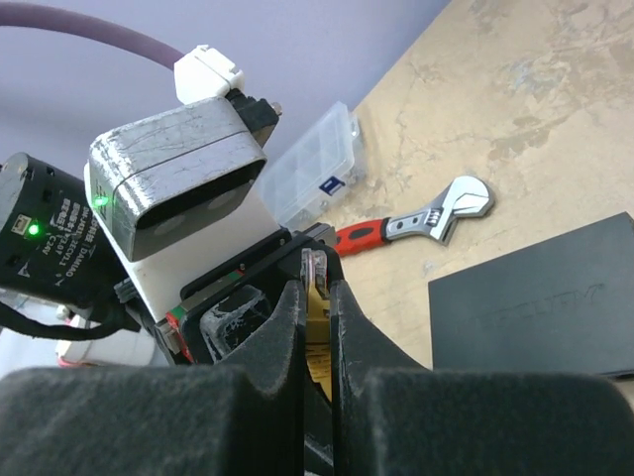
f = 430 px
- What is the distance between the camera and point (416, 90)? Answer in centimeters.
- about 55.3cm
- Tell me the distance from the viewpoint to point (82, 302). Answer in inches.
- about 7.6in
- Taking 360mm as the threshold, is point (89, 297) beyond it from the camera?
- no
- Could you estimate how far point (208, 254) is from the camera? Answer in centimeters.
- about 15.9cm
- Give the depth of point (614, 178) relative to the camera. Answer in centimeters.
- about 31.1cm
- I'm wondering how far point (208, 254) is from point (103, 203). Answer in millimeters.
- about 45mm
